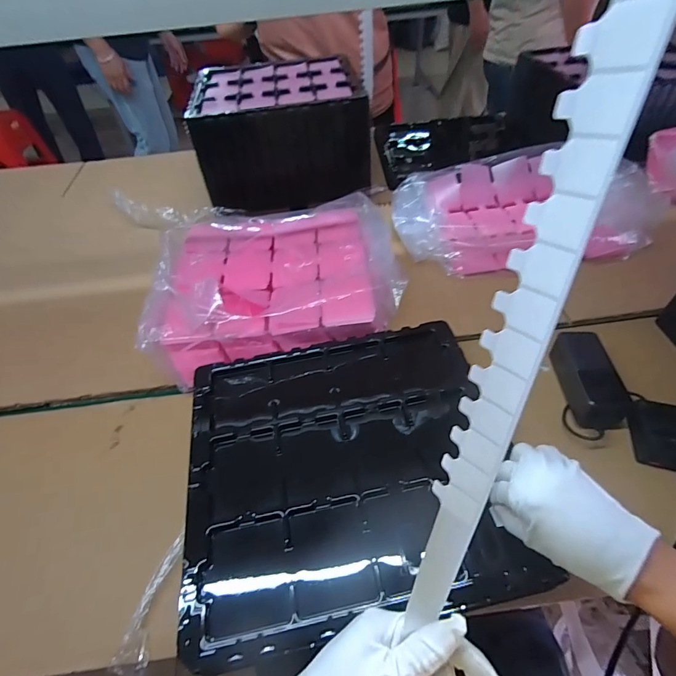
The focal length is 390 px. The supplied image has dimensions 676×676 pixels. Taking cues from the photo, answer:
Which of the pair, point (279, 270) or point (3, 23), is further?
point (279, 270)

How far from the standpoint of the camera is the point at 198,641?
0.34 metres

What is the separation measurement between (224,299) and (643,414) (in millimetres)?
581

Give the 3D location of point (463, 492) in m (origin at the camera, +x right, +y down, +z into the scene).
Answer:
(0.072, 0.089, 0.225)

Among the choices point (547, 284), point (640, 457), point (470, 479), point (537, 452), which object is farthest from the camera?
point (640, 457)

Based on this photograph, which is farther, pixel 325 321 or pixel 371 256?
pixel 371 256

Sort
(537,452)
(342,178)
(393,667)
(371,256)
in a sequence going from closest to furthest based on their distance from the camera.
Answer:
(393,667) → (537,452) → (371,256) → (342,178)

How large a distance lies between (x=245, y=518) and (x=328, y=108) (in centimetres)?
75.9

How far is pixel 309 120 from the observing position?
812 millimetres

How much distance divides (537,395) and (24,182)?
148.9cm

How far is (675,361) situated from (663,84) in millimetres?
676

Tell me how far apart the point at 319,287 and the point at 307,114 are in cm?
40.9

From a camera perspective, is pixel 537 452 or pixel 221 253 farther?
pixel 221 253

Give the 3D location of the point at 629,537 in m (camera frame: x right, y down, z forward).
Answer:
(0.228, 0.156, 0.306)

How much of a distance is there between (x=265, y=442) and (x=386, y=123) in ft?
4.16

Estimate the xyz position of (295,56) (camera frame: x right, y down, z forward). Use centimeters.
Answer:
(-12.2, -81.2, 113.2)

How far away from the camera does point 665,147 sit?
2.668ft

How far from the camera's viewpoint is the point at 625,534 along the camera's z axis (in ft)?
1.01

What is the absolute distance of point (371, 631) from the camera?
0.896 ft

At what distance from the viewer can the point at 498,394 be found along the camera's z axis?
0.20m

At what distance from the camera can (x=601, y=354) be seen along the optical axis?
0.54 meters

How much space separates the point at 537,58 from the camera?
1031 mm

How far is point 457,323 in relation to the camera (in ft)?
2.14
